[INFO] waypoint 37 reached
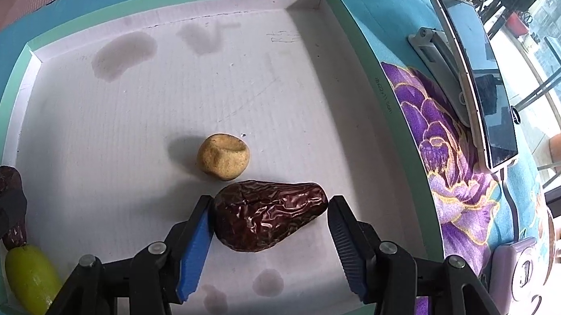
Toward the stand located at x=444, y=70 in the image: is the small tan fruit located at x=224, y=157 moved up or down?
Up
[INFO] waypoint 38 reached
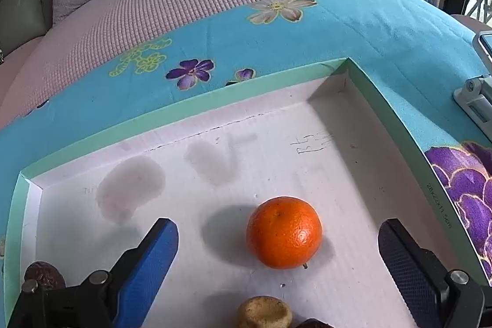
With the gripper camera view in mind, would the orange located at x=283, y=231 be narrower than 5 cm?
Yes
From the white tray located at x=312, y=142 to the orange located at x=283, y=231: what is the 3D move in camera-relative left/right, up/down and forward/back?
2.1 cm left, then 4.0 cm down, then 6.1 cm back
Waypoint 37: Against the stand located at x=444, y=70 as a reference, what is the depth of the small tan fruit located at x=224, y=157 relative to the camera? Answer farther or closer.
Closer
